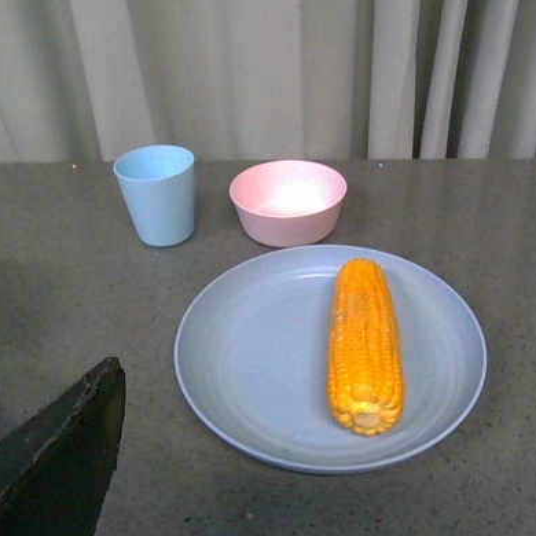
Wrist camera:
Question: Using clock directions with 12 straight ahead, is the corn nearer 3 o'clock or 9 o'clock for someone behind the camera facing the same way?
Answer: 3 o'clock

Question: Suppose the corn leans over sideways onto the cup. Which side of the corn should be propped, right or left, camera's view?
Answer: left

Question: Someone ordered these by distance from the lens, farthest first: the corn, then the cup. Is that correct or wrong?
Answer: wrong

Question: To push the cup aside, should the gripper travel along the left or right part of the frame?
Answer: left

